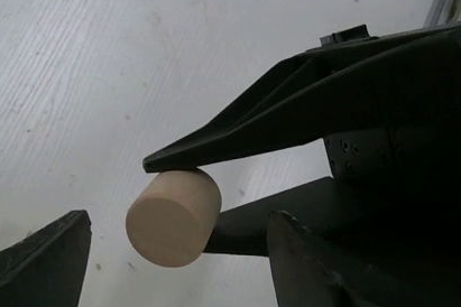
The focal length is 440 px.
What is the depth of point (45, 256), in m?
0.108
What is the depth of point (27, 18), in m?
0.357
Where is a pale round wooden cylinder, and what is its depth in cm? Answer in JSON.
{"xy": [171, 221], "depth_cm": 15.3}
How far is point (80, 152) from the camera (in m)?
0.367
